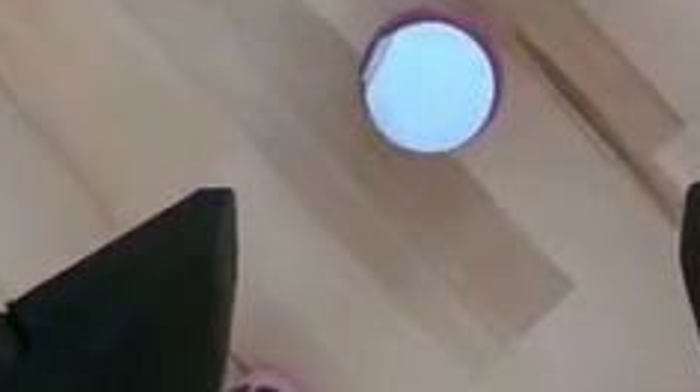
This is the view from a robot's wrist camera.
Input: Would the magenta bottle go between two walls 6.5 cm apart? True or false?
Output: True
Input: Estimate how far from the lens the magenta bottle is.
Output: 19.9 cm
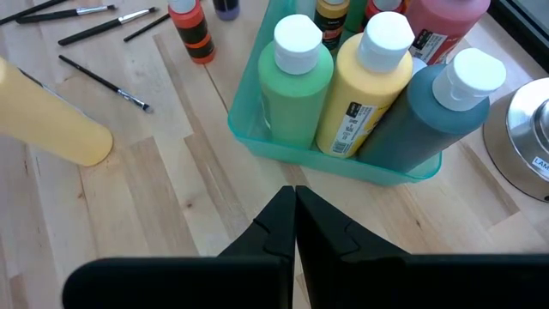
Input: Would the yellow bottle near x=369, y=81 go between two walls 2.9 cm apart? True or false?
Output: False
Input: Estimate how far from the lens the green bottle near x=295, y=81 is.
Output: 17.0 cm
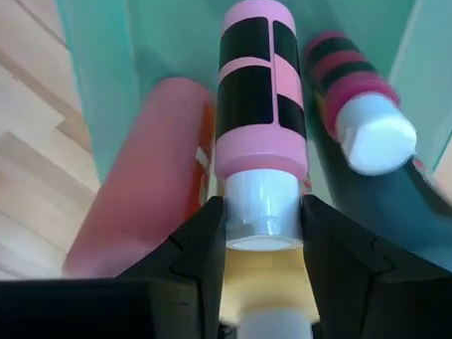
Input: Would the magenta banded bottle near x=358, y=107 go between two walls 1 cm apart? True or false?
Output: False
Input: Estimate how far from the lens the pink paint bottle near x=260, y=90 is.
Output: 11.2 cm
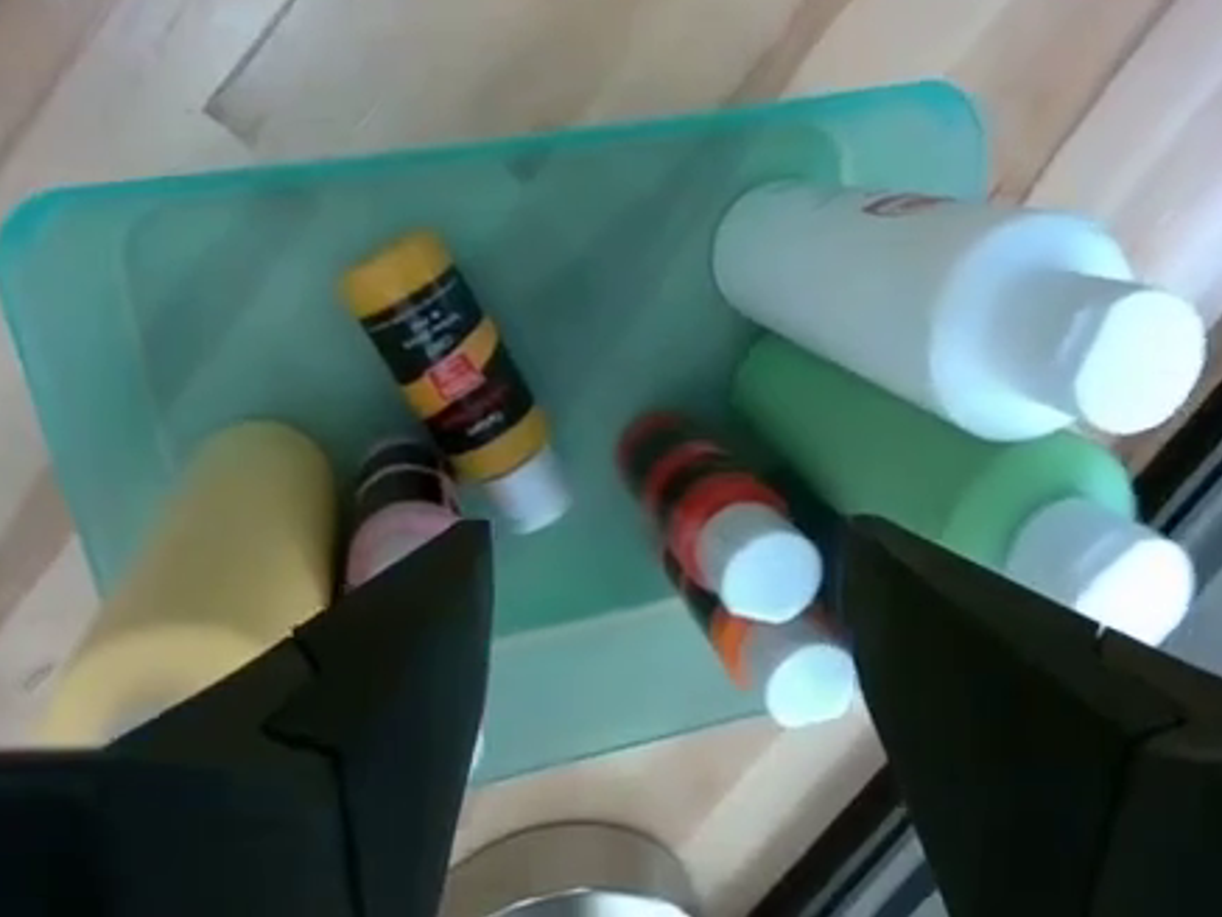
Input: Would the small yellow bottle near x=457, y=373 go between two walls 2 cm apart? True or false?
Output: False
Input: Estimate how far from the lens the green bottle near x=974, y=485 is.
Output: 19.8 cm
